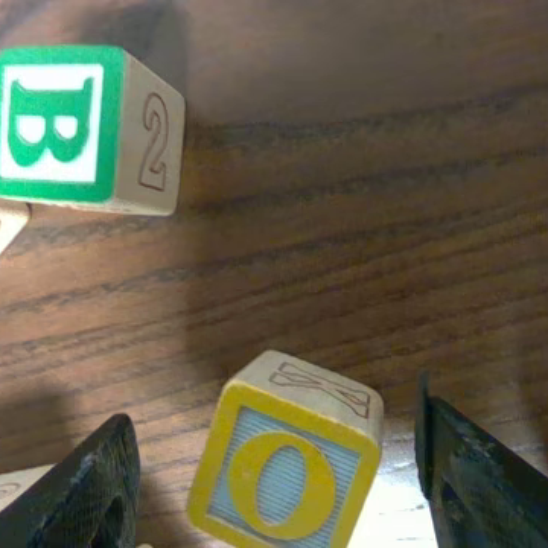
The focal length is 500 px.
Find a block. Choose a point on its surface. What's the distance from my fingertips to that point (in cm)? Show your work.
Where the fingertips would meet: at (263, 452), depth ≈ 9.5 cm
Block: at (288, 466), depth ≈ 8.6 cm
Ahead = object depth - fingertip depth = 8.6 - 9.5 = -0.9 cm
Right of the fingertips ≈ 0.4 cm
Down from the fingertips ≈ -0.1 cm
Straight-line distance = sqrt(ahead^2 + right^2 + down^2) = sqrt((-0.9)^2 + 0.4^2 + (-0.1)^2) = 1.0 cm
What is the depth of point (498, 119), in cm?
10.6
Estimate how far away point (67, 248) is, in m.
0.131
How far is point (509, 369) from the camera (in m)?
0.106
